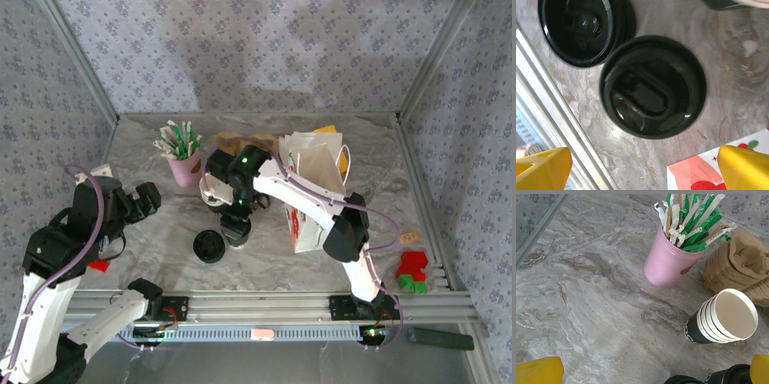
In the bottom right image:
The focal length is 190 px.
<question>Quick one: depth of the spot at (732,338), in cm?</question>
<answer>29.8 cm.</answer>
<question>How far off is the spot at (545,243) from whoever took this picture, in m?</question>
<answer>0.475 m.</answer>
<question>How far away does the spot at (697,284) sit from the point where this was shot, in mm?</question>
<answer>511 mm.</answer>
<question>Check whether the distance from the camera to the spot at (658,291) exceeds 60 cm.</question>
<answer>No.</answer>
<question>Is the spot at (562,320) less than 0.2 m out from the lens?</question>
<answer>No.</answer>
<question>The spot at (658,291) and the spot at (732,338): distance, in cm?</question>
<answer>22.3 cm.</answer>
